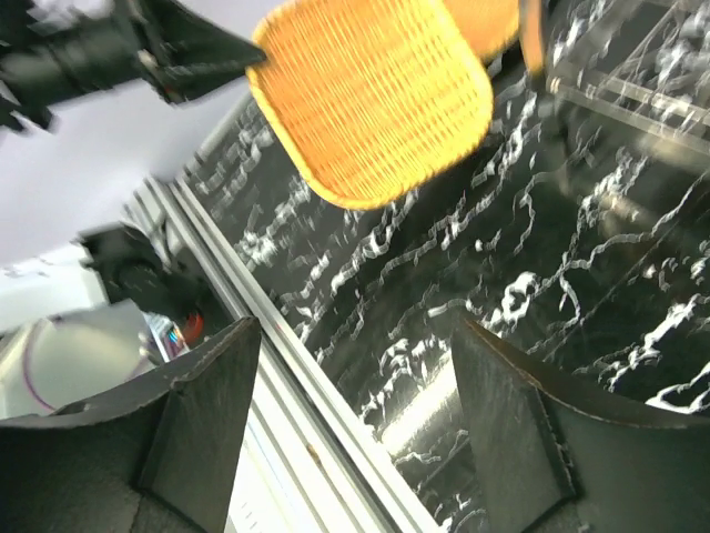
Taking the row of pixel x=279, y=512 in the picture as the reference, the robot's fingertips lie above it.
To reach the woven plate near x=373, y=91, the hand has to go right.
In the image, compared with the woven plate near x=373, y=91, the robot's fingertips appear lower.
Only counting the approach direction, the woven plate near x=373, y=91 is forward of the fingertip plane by 30.4 cm.
